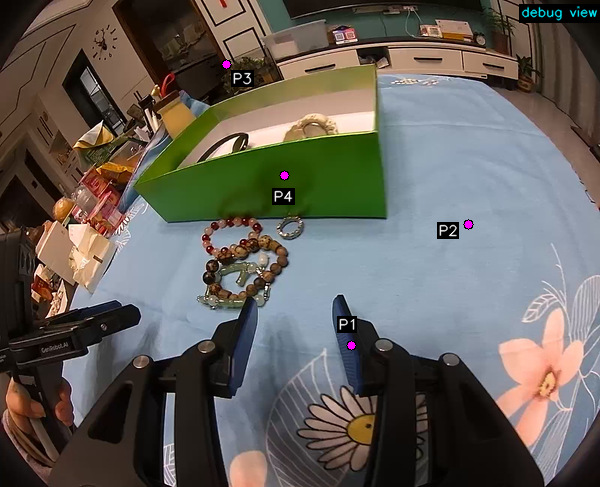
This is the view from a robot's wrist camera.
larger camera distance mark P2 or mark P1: Mark P2
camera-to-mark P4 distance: 15.8 centimeters
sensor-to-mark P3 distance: 158.6 centimeters
